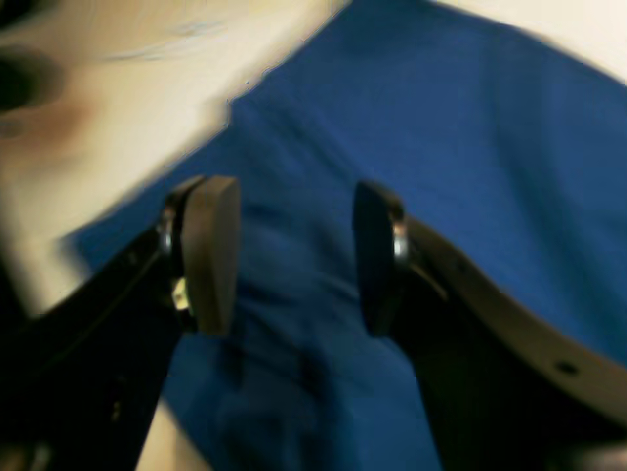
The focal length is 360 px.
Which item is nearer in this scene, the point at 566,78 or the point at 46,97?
the point at 566,78

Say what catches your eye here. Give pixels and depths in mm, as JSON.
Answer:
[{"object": "t-shirt", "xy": [494, 197], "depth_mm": 271}]

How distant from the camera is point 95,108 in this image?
0.395 metres

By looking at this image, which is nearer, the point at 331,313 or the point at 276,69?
the point at 331,313

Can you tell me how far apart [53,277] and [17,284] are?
1.57 inches

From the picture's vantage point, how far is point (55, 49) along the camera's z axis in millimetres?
456

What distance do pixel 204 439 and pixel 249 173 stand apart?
212 millimetres

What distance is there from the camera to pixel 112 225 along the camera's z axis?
327mm

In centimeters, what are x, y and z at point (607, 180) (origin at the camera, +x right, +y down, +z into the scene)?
(20.5, -3.9, 26.2)

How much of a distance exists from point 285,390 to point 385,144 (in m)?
0.208

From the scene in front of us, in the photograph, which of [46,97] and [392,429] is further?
[46,97]

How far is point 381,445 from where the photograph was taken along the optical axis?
8.83 inches

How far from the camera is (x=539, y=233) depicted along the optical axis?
0.256 m

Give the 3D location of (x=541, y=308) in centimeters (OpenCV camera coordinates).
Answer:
(14.5, 4.7, 23.8)

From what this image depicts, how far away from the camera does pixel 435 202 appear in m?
0.278

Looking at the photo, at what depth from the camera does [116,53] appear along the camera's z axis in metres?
0.427

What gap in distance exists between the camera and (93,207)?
1.116ft

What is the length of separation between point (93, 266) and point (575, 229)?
0.384m
